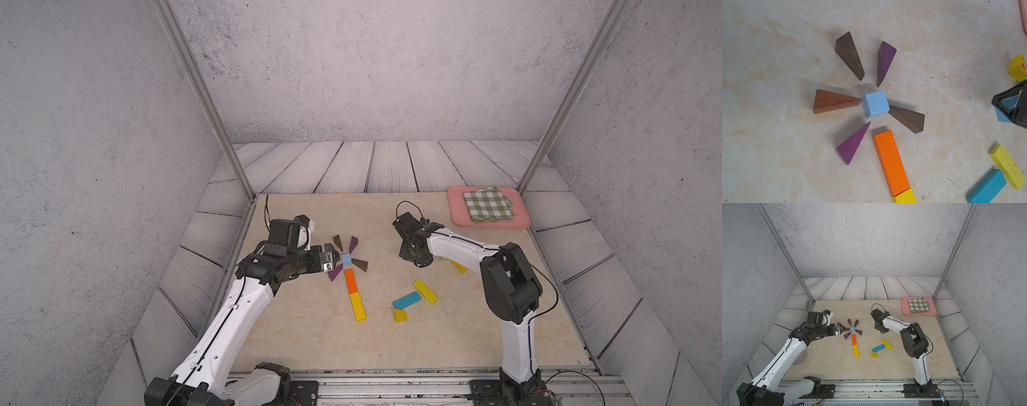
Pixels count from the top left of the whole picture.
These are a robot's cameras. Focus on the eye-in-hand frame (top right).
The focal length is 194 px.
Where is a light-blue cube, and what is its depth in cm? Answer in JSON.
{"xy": [875, 104], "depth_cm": 27.8}
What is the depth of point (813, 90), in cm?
27.6
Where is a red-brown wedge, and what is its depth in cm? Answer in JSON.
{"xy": [833, 101], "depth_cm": 25.8}
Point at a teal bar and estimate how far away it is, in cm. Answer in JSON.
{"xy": [986, 191], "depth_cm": 34.6}
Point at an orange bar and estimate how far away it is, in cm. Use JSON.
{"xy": [891, 162], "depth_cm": 28.9}
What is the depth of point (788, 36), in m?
0.276
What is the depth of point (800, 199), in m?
0.247
